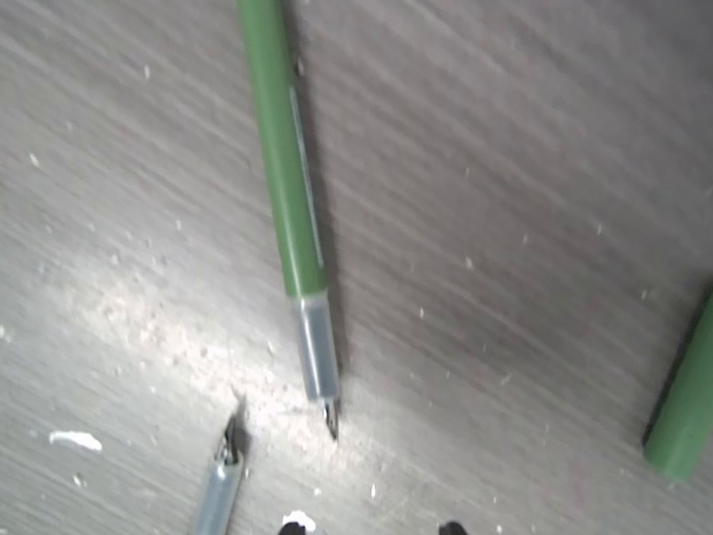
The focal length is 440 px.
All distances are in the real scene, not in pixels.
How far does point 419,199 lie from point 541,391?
69 mm

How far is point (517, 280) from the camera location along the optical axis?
0.129 metres

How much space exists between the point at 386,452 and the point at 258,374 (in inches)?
1.87

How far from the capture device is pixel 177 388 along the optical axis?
138 mm

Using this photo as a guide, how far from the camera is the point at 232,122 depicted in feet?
0.406

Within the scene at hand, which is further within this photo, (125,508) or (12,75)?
(125,508)

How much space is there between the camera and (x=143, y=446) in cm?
14.2

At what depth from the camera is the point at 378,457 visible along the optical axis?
0.459ft

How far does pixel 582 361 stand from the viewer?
0.132m

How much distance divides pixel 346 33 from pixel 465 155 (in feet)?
0.142

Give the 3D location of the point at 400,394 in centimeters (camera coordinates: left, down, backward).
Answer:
(-1.4, 3.8, -13.6)

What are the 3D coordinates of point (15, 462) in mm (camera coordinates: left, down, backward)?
(110, 59, -144)

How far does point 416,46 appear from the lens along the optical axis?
0.119 metres

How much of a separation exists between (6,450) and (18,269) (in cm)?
5.8

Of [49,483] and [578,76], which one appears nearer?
[578,76]

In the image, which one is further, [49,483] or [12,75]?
[49,483]

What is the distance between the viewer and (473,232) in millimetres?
127

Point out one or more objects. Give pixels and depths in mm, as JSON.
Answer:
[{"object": "dark green cap", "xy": [706, 377], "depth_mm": 122}, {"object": "dark green pen", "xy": [283, 155], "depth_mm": 118}]
